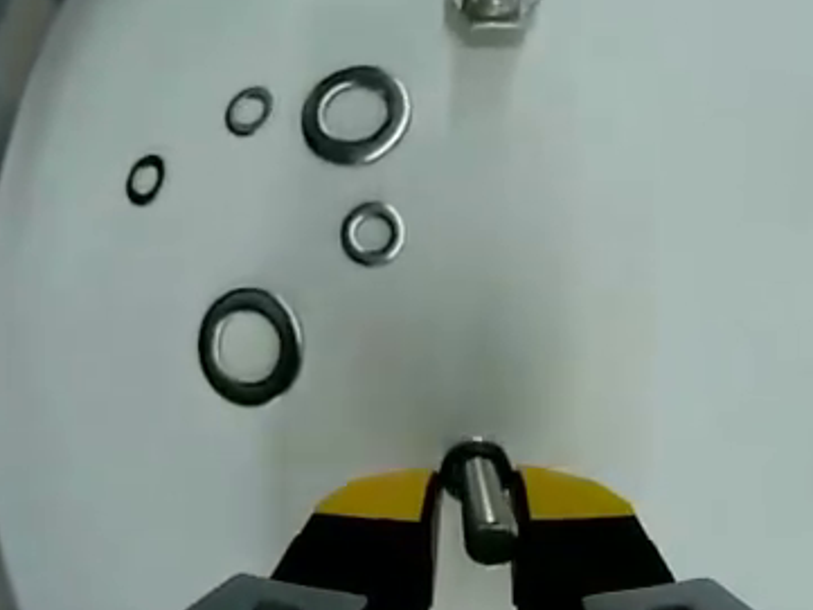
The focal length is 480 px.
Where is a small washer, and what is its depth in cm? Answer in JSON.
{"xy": [370, 212], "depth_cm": 14.2}
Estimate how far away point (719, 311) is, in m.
0.136
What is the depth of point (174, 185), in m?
0.145
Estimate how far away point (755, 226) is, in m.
0.142
